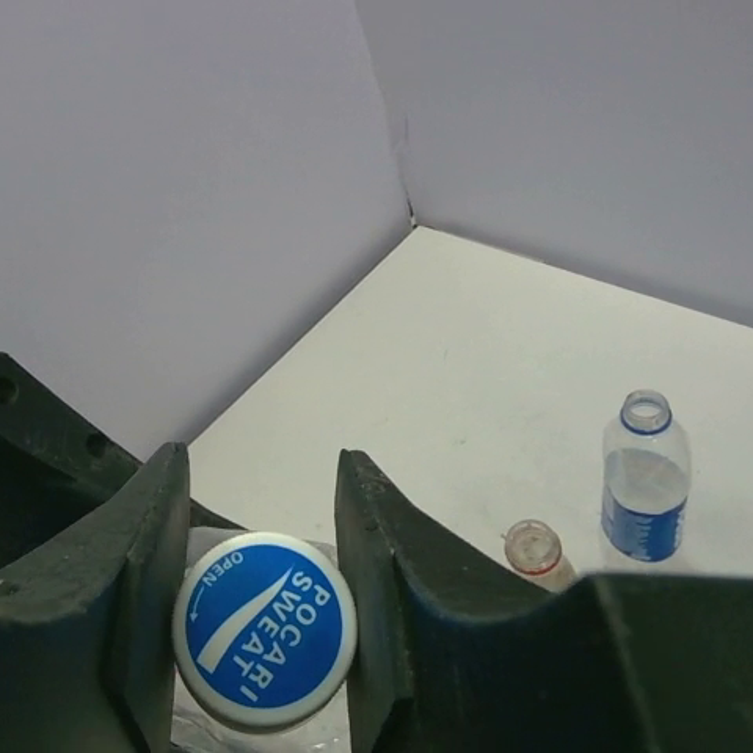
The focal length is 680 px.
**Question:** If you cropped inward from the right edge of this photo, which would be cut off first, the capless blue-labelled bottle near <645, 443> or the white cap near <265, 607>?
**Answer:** the capless blue-labelled bottle

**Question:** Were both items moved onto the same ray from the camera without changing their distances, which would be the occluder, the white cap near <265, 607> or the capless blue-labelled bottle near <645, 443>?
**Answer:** the white cap

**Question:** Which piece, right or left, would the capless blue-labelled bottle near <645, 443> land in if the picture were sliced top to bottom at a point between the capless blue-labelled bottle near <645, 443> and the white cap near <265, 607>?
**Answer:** right

